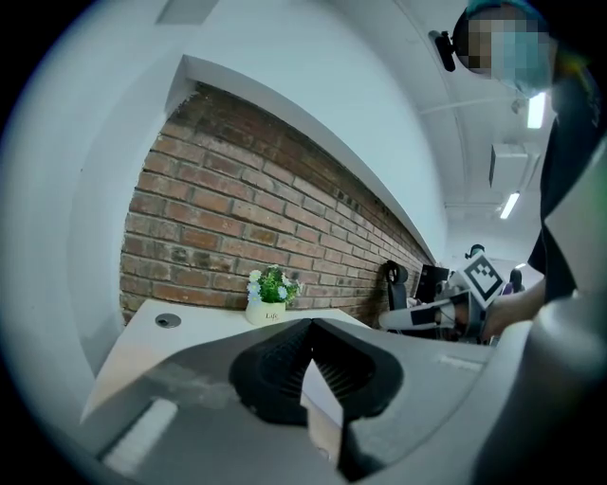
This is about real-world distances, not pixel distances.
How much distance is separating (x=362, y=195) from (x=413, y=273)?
1.323m

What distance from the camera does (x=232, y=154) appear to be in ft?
1.228

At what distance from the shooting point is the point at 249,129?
38.5 centimetres

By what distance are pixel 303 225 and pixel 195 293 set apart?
1.427 ft

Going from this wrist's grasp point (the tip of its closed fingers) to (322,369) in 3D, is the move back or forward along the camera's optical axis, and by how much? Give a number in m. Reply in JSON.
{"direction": "back", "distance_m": 0.024}

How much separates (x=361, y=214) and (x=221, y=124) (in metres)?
0.741

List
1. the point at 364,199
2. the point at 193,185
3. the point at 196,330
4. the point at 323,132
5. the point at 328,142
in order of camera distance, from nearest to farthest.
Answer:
the point at 196,330, the point at 193,185, the point at 323,132, the point at 328,142, the point at 364,199

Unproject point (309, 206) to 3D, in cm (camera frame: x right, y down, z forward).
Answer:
(1.2, -15.6, 56.0)

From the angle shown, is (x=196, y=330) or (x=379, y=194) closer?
(x=196, y=330)

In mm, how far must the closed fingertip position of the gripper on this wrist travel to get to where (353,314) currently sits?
862

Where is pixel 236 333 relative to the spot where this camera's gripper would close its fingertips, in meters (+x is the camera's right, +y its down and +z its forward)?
(-0.189, 0.178, 0.206)

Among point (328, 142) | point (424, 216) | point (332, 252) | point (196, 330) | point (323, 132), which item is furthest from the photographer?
point (424, 216)

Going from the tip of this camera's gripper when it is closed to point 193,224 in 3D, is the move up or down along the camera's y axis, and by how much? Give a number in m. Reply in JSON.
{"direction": "up", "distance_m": 0.111}

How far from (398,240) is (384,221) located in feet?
1.067

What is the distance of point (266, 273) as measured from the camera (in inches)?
19.07

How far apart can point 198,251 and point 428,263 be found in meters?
2.754

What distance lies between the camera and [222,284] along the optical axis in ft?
1.327

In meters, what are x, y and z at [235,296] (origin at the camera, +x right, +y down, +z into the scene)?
(-0.234, 0.172, 0.432)

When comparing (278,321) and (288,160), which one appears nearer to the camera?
(278,321)

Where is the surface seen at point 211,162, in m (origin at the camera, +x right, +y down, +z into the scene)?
(-0.281, -0.245, 0.343)

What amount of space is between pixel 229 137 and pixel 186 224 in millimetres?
296

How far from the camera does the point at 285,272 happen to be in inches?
20.90

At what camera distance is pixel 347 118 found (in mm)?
421

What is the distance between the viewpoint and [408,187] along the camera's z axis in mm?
781

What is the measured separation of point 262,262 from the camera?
1.559 feet

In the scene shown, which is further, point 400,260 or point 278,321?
point 400,260

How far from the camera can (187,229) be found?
1.093ft
